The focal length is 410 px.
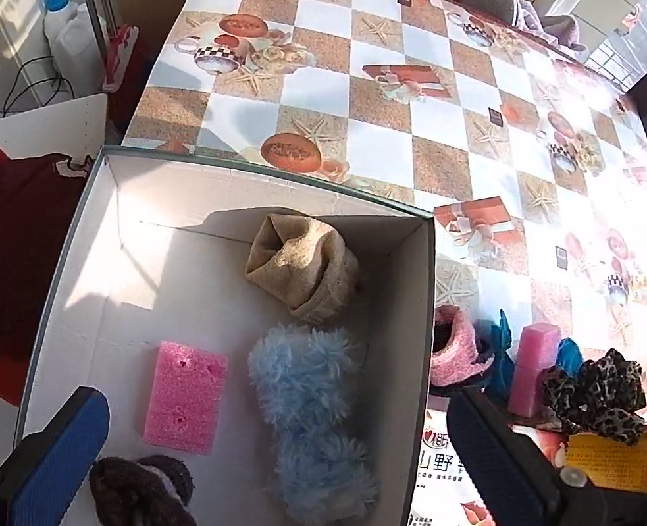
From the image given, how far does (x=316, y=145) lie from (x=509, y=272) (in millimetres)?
216

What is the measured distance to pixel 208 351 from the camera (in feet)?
0.824

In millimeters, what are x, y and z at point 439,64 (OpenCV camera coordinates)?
(145, -237, 433)

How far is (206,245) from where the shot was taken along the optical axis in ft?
0.964

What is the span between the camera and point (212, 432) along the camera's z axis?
23.6 cm

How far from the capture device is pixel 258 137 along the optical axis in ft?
1.111

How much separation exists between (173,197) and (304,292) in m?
0.108

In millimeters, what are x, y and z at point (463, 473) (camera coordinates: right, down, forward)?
(93, 132, 224)

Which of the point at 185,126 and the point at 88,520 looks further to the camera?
the point at 185,126

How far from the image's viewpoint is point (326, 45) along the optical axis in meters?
0.397

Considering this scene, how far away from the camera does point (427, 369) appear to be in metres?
0.204

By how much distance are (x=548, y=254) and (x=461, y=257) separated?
119mm

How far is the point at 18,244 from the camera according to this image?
1.510ft

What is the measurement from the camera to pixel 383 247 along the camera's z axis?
0.938ft

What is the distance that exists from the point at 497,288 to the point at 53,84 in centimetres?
114.0

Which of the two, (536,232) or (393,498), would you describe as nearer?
(393,498)

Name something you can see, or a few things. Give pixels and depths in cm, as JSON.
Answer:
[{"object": "dark brown knit", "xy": [146, 507], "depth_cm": 16.9}, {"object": "white box", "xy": [76, 287], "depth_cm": 19.9}, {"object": "pink sponge", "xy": [185, 399], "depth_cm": 23.6}, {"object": "beige knit", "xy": [303, 263], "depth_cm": 24.8}]

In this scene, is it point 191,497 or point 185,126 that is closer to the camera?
point 191,497
